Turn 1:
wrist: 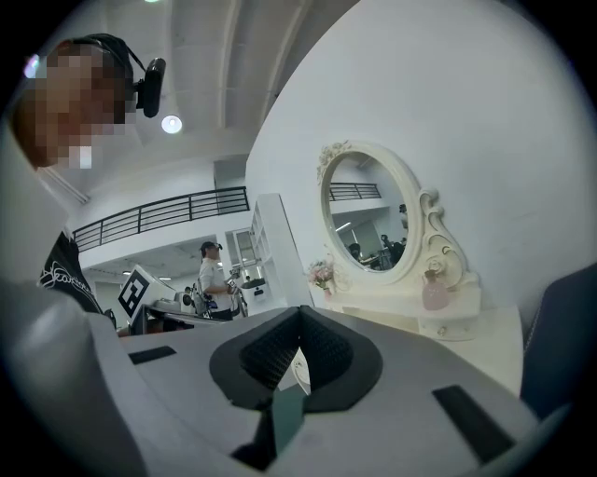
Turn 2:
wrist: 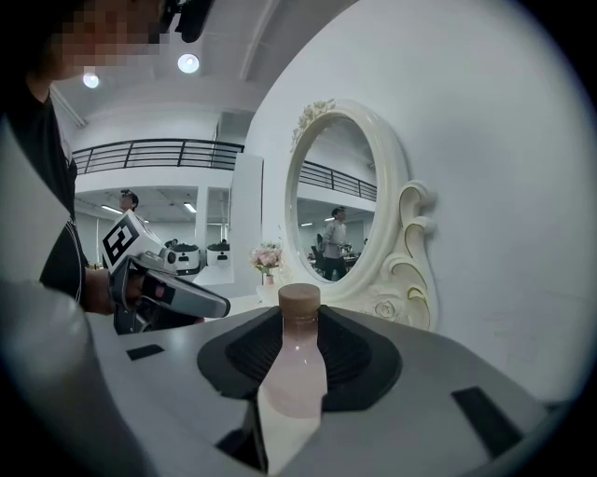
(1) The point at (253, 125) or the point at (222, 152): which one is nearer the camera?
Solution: point at (253, 125)
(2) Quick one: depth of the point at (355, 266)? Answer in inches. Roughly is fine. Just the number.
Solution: 12
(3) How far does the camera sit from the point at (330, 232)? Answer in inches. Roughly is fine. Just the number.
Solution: 17
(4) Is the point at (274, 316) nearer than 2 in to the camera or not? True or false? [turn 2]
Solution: False.
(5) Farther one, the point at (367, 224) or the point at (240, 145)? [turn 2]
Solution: point at (240, 145)
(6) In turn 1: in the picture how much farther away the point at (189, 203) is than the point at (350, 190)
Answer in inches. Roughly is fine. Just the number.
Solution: 95
